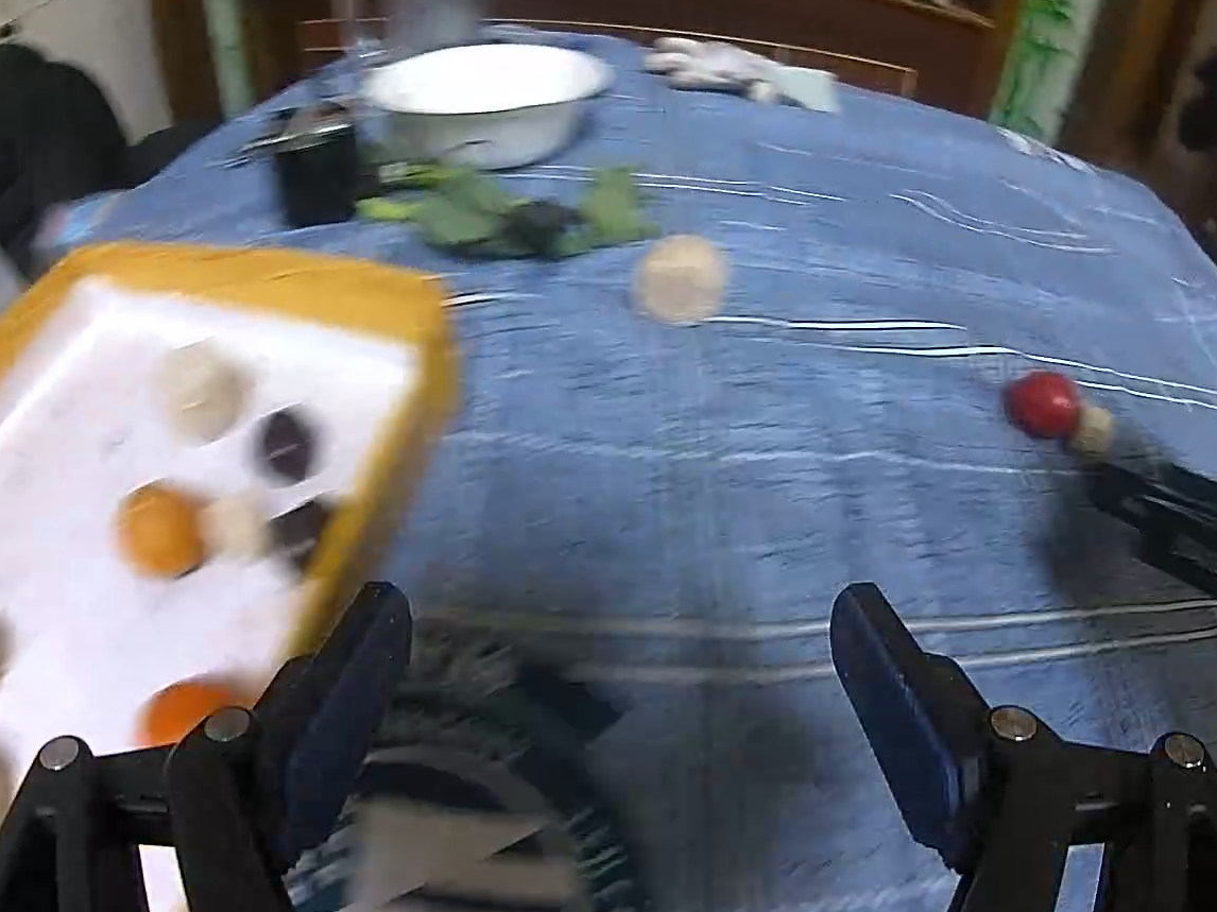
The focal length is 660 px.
Let's figure out how wide the pale fruit at x=681, y=279 is. No need to be exact. Don't use digits.
Answer:
Thirty-six millimetres
How far into the scene is the black cup, counting from the camera? No need to be exact. Don't use digits.
Answer:
Two hundred eighty-eight millimetres
What distance is there between the round printed emblem at x=468, y=854 and the red fruit at x=1042, y=402? No need to be exact. Don't use digits.
Answer:
Two hundred sixty-two millimetres
